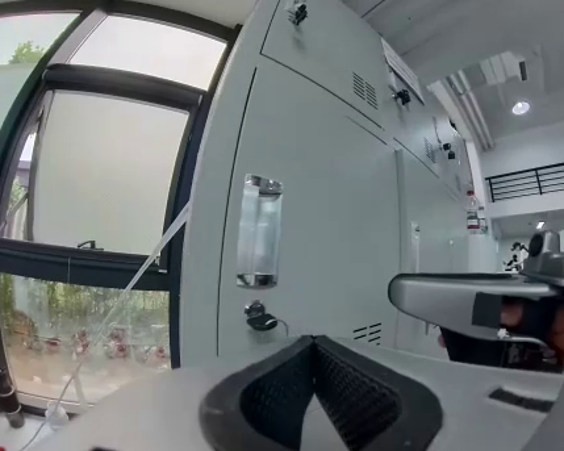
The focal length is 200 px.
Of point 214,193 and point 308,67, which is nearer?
point 214,193

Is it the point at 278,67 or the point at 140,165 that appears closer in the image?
the point at 278,67

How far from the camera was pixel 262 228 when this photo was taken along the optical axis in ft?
0.631

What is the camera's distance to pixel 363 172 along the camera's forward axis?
0.917 ft

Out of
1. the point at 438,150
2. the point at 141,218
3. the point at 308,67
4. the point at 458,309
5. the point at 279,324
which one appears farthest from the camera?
the point at 141,218

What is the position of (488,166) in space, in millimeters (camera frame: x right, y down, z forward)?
(6438, -2066, 4253)

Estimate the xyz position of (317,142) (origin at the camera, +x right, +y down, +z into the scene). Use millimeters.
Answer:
(43, -107, 242)

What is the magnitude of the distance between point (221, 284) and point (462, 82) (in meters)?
5.842

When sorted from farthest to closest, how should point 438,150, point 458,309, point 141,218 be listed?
point 141,218 → point 438,150 → point 458,309

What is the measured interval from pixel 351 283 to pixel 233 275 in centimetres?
15.2

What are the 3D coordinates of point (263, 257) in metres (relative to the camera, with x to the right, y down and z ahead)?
(-0.018, 0.030, 0.189)

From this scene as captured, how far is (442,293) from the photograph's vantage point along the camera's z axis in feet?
0.295

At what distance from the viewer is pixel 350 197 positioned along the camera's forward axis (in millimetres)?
258

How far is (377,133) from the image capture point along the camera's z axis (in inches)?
12.54

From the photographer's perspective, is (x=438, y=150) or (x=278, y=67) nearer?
(x=278, y=67)

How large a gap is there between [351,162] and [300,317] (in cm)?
22.0

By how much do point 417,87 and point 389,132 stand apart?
401mm

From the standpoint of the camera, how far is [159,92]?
0.800 m

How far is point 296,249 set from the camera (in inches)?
8.19

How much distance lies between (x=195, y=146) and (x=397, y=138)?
0.812m

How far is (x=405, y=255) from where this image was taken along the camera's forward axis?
0.297 metres

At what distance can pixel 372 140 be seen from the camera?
0.306m

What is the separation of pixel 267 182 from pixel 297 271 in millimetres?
98
